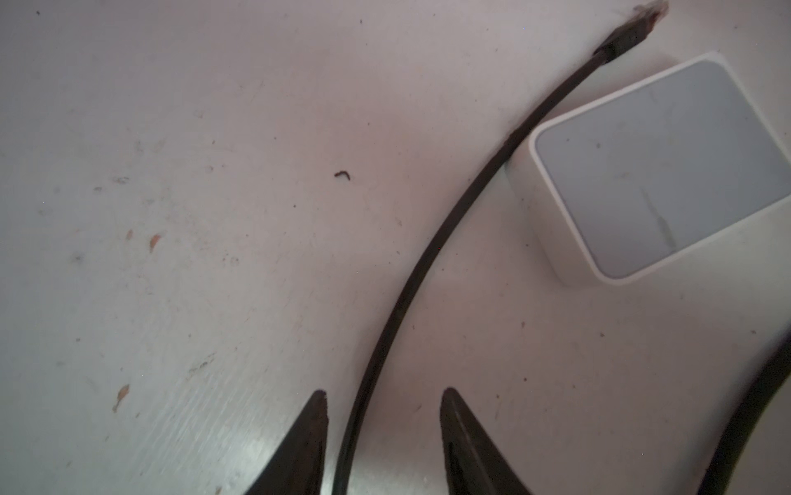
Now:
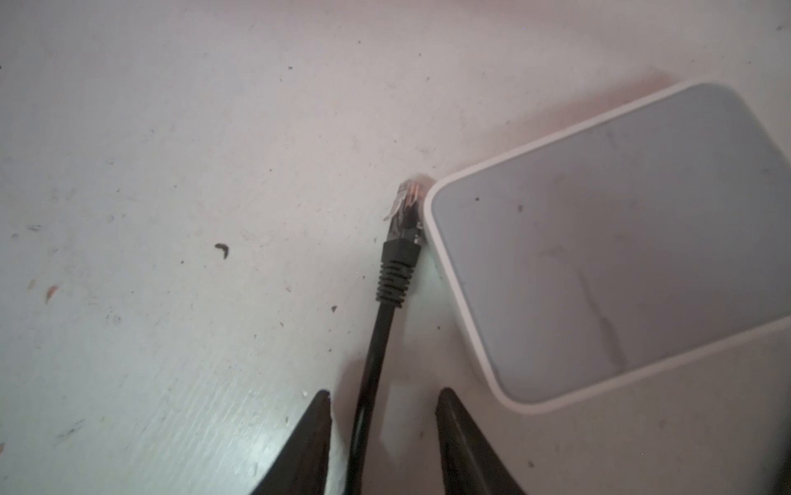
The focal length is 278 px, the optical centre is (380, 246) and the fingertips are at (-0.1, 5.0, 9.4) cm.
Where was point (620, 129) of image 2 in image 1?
[657, 90]
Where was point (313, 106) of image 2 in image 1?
[399, 68]
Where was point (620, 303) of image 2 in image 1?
[669, 207]
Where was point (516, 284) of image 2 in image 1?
[602, 198]
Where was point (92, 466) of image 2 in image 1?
[232, 391]
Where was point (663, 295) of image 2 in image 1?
[695, 200]
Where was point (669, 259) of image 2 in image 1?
[696, 177]
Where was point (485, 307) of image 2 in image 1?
[583, 216]
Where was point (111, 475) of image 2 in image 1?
[253, 395]
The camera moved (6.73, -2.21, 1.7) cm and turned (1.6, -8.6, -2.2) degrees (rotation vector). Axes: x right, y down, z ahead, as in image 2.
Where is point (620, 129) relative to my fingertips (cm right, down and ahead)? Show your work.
Same point in image 1: (657, 90)
Lens distortion: small
Corrected for the turn = (657, 90) rotated by (-1.6, 8.6, 2.2) degrees = (757, 85)
Parallax in x = 757 - 620 = 137 px
Pixels from centre = 757 - 380 = 377 px
Depth = (focal length · move right - pixels from centre · move ahead) / parallax = (278 · 6.73 - 377 · 1.7) / 137 = (1870.94 - 640.9) / 137 = 1230.04 / 137 = 9.0 cm
Right of the camera ≈ 7.8 cm
Down from the camera ≈ -3.6 cm
Offset = (right, down, depth) - fingertips = (7.8, -3.6, 9.0) - (-0.1, 5.0, 9.4) = (7.9, -8.6, -0.4) cm
If I closed now, would that point be between the fingertips? no
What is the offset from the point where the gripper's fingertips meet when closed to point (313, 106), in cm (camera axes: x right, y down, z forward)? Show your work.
Same point in image 1: (399, 68)
Lens distortion: small
Corrected for the turn = (399, 68) rotated by (-1.6, 8.6, 2.2) degrees = (448, 76)
Parallax in x = 448 - 313 = 135 px
Pixels from centre = 448 - 380 = 68 px
Depth = (focal length · move right - pixels from centre · move ahead) / parallax = (278 · 6.73 - 68 · 1.7) / 135 = (1870.94 - 115.6) / 135 = 1755.34 / 135 = 13.0 cm
Right of the camera ≈ -3.1 cm
Down from the camera ≈ -6.2 cm
Offset = (right, down, depth) - fingertips = (-3.1, -6.2, 13.0) - (-0.1, 5.0, 9.4) = (-3.0, -11.2, 3.6) cm
If I closed now, would that point be between the fingertips? no
